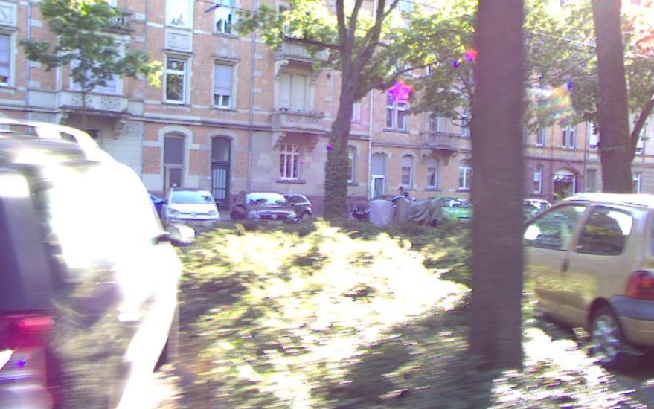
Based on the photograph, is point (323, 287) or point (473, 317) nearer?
point (473, 317)

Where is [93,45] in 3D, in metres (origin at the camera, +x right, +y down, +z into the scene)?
(-6.97, -4.55, 21.14)

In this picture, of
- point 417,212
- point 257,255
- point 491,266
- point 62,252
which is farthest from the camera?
point 417,212

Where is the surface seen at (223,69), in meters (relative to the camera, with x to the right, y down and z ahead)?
(-5.68, -7.11, 39.72)

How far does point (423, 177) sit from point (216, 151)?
15.9 meters

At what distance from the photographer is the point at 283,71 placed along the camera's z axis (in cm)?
4222

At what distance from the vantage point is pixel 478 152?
3.84m

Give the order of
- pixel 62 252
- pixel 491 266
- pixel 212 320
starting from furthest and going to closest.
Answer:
pixel 212 320
pixel 491 266
pixel 62 252

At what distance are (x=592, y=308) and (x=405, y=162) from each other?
42948mm

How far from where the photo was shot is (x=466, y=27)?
3.88 m

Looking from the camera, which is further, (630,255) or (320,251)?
(320,251)

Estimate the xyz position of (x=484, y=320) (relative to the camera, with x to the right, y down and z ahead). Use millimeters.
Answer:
(783, 564, 3831)

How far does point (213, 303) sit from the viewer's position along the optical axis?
6654 millimetres

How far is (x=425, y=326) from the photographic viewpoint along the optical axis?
198 inches

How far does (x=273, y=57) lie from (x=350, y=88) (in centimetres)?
1563

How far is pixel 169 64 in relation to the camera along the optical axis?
123ft

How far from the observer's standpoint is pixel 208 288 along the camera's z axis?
23.4 feet

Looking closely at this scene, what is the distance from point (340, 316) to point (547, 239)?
3166mm

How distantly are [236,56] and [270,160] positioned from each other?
5.92 metres

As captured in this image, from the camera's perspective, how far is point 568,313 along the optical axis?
23.4 feet

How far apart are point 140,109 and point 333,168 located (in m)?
14.2

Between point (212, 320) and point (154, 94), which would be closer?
point (212, 320)

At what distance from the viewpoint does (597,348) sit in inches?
258
